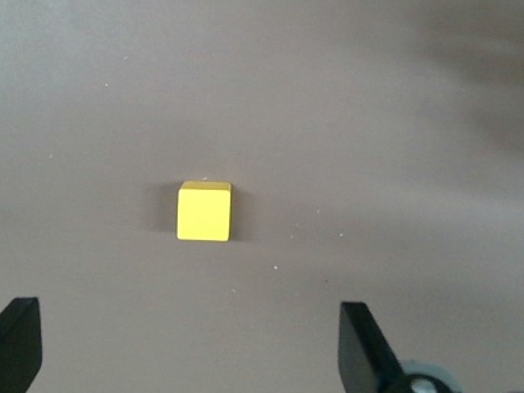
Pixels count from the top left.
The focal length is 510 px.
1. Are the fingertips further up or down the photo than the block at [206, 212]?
down
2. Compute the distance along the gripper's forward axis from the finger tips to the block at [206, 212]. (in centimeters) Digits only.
31.9
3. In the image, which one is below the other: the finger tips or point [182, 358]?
point [182, 358]
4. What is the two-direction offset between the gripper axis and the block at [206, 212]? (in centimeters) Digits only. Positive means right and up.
-0.8, -5.8
